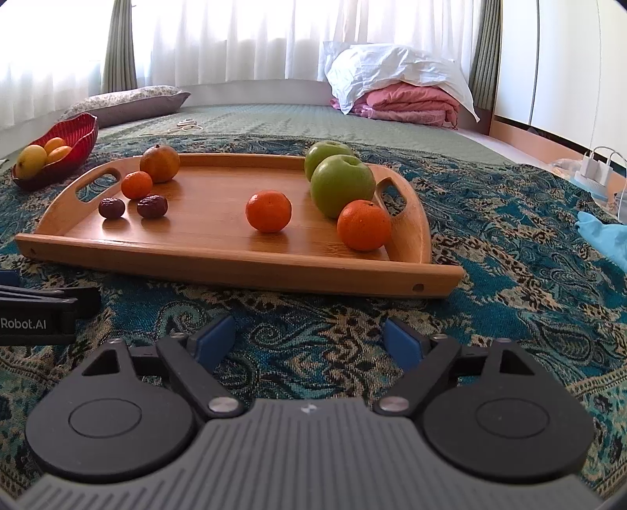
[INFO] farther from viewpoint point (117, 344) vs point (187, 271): point (187, 271)
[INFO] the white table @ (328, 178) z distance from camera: can't see any white table
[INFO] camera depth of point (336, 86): 129 centimeters
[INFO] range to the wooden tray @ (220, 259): 17 centimeters
